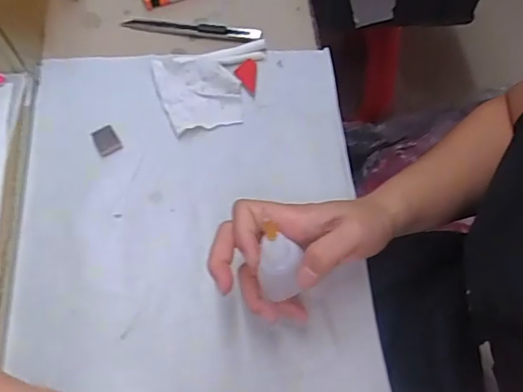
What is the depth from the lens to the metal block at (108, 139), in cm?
41.2
